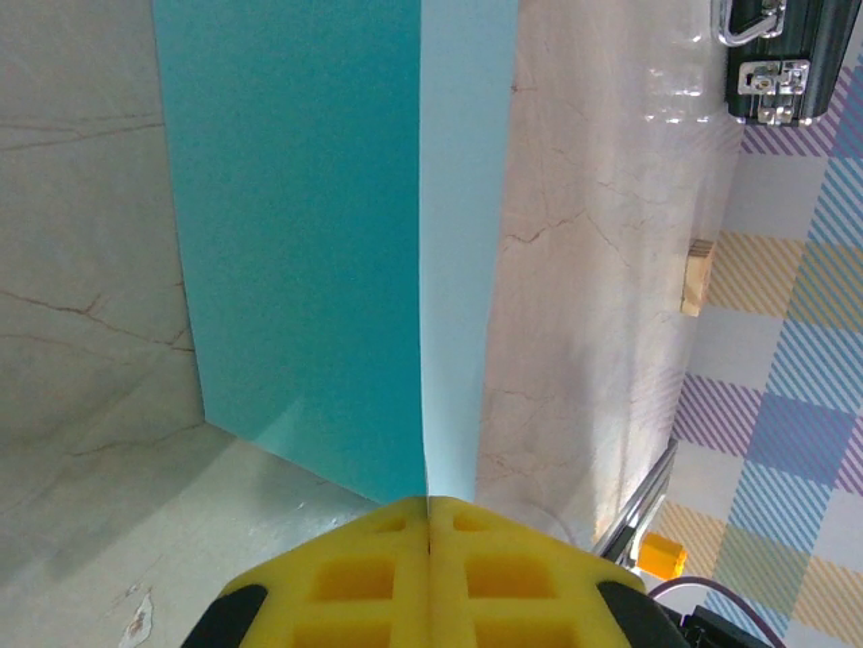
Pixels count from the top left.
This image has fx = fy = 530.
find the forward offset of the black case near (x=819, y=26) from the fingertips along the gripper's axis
0.31 metres
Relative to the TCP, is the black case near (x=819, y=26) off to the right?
Yes
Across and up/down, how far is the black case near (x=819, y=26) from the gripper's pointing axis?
0.25 metres to the right / 0.10 metres up
